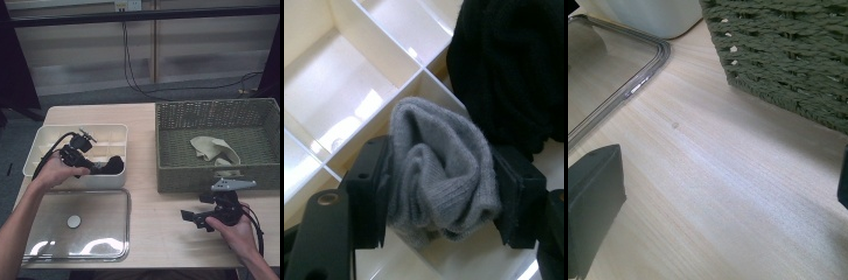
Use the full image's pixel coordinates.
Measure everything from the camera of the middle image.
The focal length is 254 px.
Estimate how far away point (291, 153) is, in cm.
14.1
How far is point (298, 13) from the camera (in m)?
0.119
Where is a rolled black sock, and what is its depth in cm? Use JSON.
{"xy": [537, 70], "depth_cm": 7.8}
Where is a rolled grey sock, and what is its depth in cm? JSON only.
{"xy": [438, 169], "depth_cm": 8.0}
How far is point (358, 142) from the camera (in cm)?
11.2
